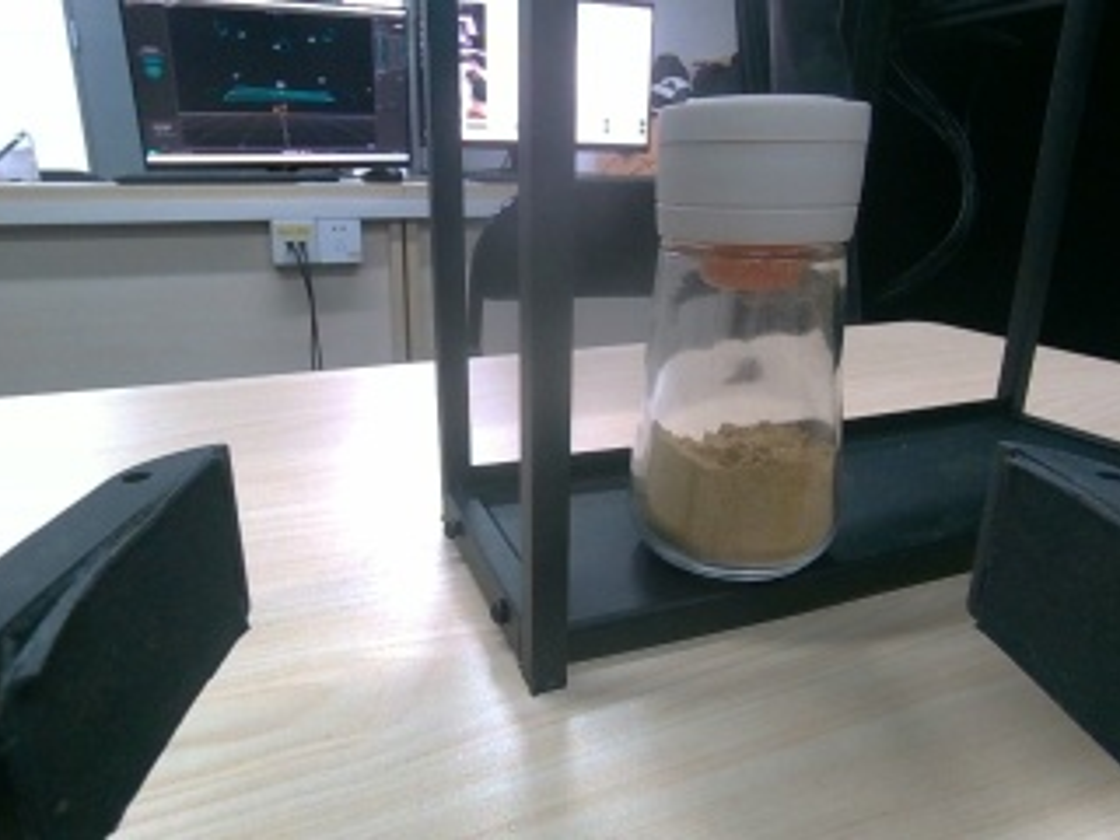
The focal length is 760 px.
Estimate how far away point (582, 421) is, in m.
0.491
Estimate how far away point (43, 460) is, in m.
0.414
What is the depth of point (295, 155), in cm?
185.9
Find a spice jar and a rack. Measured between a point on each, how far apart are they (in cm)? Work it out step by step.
Spice jar: at (736, 463), depth ≈ 24.4 cm
Rack: at (586, 600), depth ≈ 25.9 cm
Gap across the image ≈ 6.7 cm
Depth gap = 25.9 - 24.4 = 1.5 cm
Distance = √(gap across the image² + depth gap²) = √(6.7² + 1.5²) = 6.9 cm
